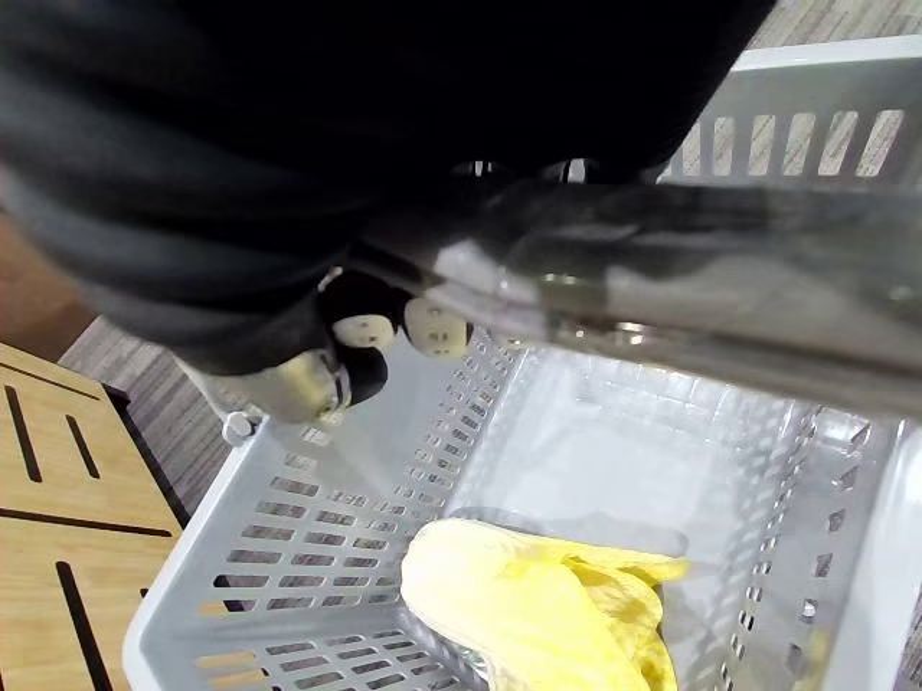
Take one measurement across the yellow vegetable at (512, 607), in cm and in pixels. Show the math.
Physical size ~ 16.7 cm
Endpoints: (404, 598), (659, 620)
Size in the image = sqrt((659 - 404)**2 + (620 - 598)**2) = 256 px
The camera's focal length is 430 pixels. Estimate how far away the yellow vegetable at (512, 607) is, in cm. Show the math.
Depth = focal length * physical size / size in the image = 430 * 16.7 / 256 = 28.1 cm
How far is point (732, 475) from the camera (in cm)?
28.9
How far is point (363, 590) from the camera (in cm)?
30.3
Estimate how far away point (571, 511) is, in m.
0.32
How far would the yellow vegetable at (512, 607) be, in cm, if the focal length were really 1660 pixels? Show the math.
Depth = focal length * physical size / size in the image = 1660 * 16.7 / 256 = 108.3 cm
